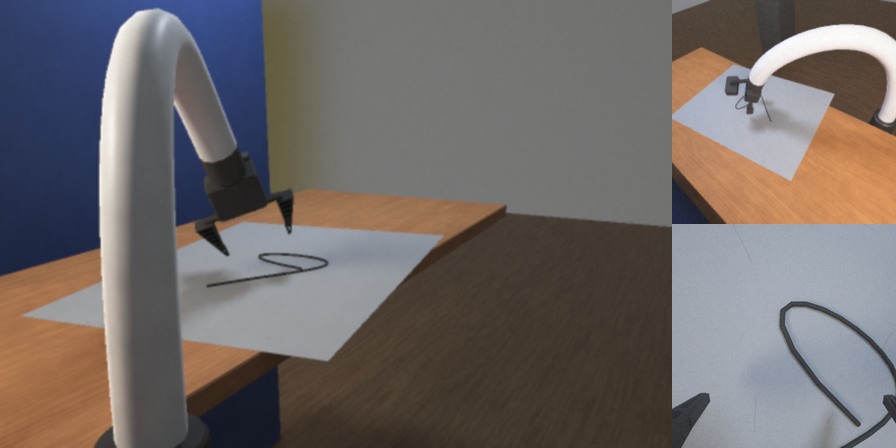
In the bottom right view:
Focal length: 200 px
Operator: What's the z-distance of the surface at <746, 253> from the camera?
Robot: About 15.4 cm
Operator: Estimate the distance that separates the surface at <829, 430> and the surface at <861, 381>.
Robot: About 4.9 cm
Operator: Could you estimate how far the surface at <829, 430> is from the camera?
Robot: About 15.7 cm
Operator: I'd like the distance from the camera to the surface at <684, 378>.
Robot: About 13.6 cm
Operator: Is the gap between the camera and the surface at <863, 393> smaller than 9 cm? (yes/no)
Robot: No
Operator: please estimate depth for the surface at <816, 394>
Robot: About 15.7 cm
